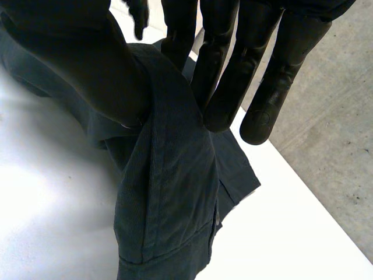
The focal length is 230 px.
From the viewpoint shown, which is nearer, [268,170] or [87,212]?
[87,212]

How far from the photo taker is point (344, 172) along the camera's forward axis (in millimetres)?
579

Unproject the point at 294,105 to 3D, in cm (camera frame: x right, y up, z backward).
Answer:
(32.2, 9.7, -67.3)

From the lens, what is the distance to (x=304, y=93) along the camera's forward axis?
65.6cm

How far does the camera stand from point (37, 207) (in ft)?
0.693

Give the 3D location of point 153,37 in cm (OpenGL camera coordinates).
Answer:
(-10.4, 33.7, -76.8)

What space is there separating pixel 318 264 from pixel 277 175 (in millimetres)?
206

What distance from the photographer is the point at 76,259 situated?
7.90 inches

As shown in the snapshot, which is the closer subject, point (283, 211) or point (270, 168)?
point (283, 211)

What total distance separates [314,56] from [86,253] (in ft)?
2.332

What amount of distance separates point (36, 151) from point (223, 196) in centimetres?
25.6

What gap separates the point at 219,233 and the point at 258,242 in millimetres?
75

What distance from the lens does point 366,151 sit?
21.62 inches

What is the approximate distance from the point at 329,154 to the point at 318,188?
0.096 metres

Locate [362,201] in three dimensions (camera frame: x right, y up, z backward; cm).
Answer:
(43.1, -15.5, -55.0)

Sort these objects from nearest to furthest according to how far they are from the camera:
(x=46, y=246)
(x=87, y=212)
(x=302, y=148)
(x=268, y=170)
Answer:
(x=46, y=246), (x=87, y=212), (x=268, y=170), (x=302, y=148)

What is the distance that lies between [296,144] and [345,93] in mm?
177

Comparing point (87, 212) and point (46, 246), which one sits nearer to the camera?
point (46, 246)

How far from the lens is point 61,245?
0.662 ft

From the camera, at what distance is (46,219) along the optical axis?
0.209m

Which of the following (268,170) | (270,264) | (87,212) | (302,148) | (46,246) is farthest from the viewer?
(302,148)

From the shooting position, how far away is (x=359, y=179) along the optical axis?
55.6 centimetres

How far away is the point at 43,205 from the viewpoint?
0.708 feet
